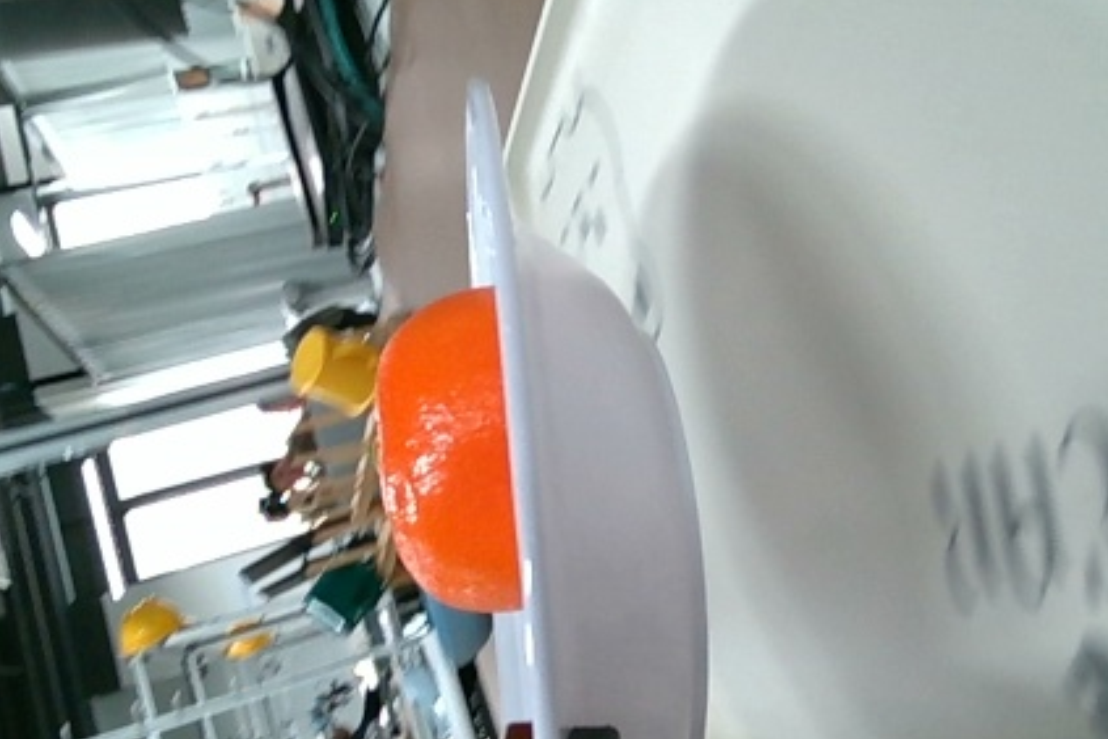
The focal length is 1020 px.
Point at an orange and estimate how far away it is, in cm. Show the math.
Location: (449, 501)
Edge pixels: (430, 306), (457, 606)
Span in pixels = √((457 - 430)² + (606 - 306)²) = 301 px
Actual span ≈ 6.4 cm
Depth = focal length × actual span / span in pixels = 1020 × 6.4 / 301 = 21.7 cm
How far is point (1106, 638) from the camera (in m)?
0.18
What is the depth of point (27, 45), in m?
0.85
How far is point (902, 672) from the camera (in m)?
0.25
